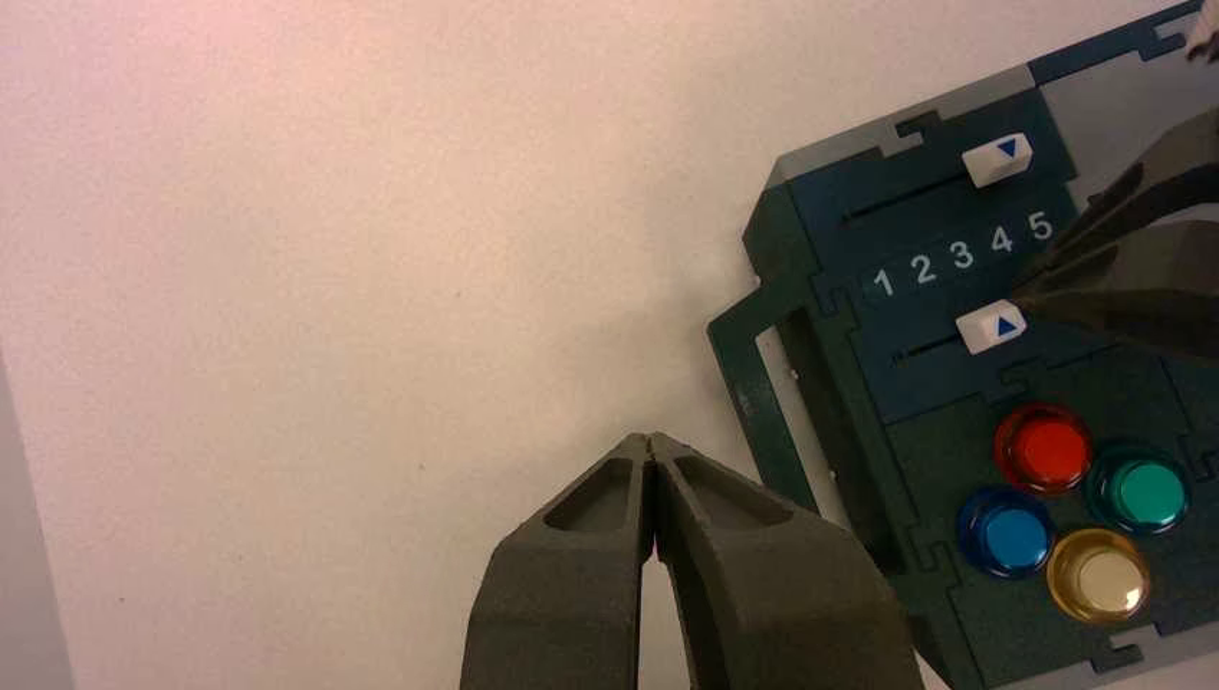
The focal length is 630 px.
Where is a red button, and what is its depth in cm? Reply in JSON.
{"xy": [1042, 446], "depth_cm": 21.4}
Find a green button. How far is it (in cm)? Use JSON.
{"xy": [1149, 496], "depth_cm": 21.0}
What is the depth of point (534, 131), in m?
0.338
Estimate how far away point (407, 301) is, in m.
0.339
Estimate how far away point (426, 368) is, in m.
0.335
